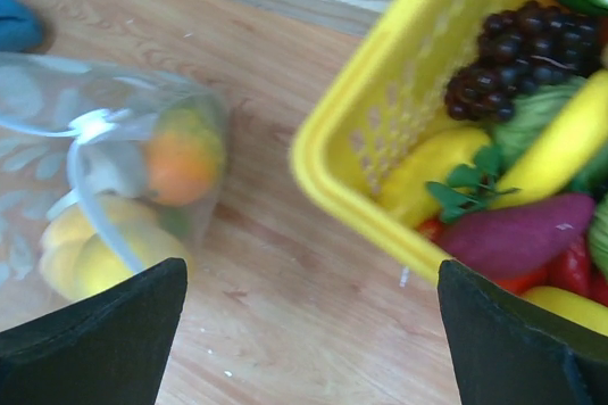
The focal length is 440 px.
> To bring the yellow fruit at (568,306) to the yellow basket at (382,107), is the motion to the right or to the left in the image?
Left
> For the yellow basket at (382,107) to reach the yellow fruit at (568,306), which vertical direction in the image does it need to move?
Down
